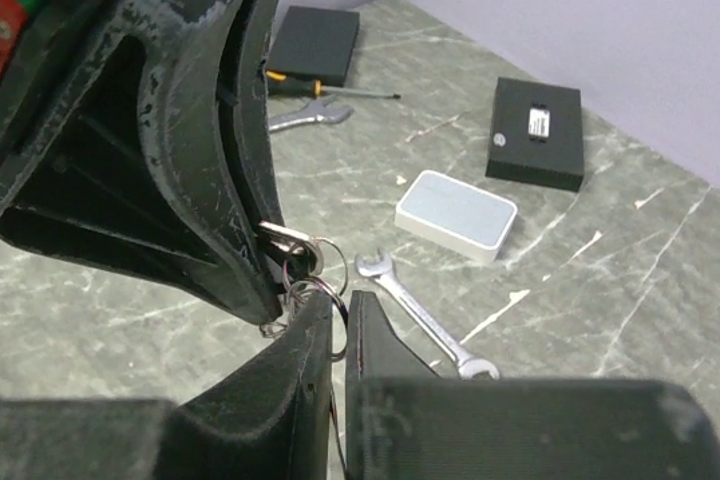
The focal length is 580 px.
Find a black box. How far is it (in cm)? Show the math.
Location: (535, 157)
Endpoints: (492, 127), (582, 141)
Apparent size = √((582 − 492)² + (141 − 127)²) = 91 px
Actual size ≈ 9.9 cm
Depth = focal length × actual size ÷ apparent size = 580 × 9.9 ÷ 91 = 63.1 cm
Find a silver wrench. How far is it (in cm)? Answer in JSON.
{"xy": [378, 270], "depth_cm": 53.5}
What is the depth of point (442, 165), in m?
0.637
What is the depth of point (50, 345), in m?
0.474
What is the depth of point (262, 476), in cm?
4.8
